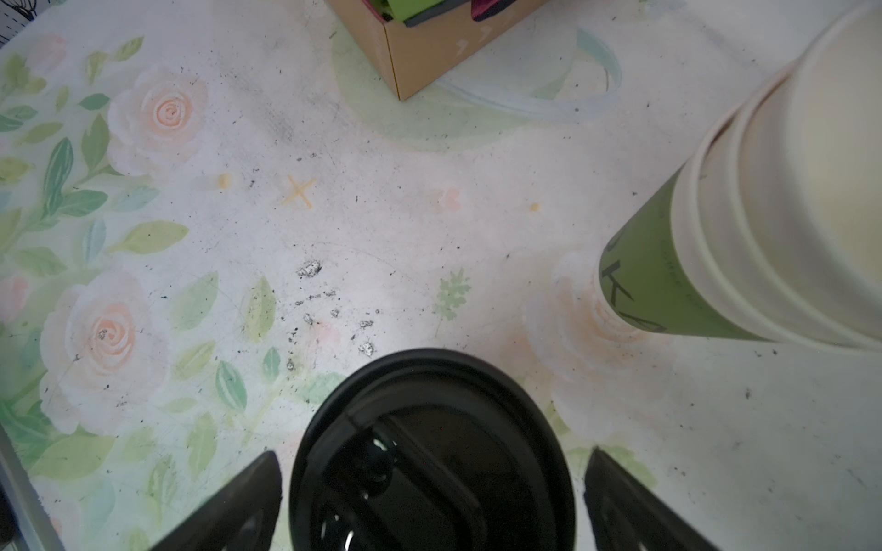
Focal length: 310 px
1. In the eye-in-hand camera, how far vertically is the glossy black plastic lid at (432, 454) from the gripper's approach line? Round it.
1 centimetre up
